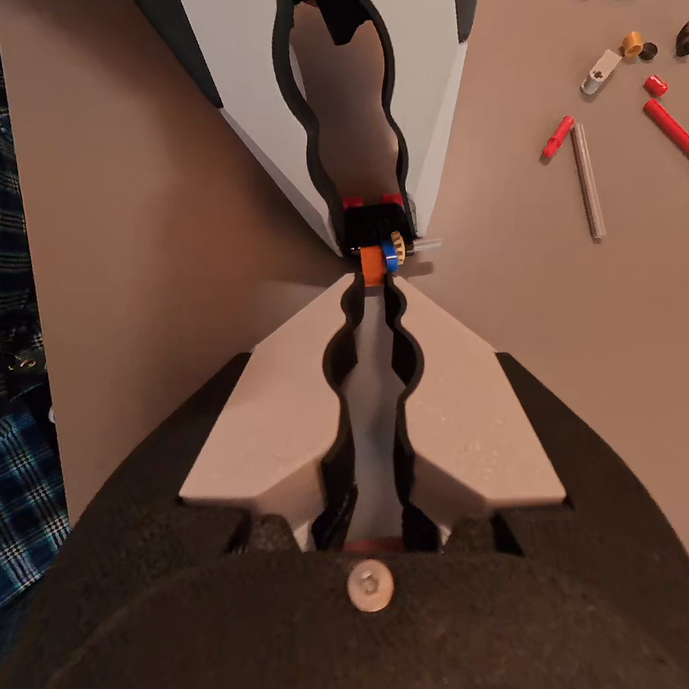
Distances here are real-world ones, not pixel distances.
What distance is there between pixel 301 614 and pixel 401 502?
9.8cm

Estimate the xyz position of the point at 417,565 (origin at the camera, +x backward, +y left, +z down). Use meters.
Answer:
(-0.053, -0.010, 0.029)

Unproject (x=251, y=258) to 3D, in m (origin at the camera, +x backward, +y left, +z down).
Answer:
(-0.159, 0.037, -0.036)

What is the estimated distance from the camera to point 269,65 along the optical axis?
10.5 cm

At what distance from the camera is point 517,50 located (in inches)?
6.82

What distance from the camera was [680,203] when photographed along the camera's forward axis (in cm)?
15.8

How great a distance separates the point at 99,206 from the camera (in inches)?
6.45

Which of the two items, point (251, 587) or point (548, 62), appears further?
point (548, 62)

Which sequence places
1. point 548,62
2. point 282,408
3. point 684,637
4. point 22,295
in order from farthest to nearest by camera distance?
point 22,295 > point 548,62 > point 282,408 > point 684,637

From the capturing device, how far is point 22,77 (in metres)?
0.174

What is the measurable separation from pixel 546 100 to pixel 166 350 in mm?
200

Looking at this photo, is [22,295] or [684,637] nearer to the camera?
[684,637]

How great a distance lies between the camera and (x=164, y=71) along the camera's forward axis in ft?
0.572

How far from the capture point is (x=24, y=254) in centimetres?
21.7

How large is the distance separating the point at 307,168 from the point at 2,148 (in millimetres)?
193

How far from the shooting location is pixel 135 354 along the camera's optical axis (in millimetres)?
153

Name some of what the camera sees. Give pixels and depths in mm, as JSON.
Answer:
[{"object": "red axle", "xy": [683, 140], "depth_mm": 159}, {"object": "grey connector", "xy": [600, 71], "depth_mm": 161}, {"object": "red pin", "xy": [557, 136], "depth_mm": 159}, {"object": "grey axle", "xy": [587, 179], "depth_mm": 157}, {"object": "black block", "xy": [373, 227], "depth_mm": 149}]

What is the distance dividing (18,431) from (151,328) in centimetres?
15.7
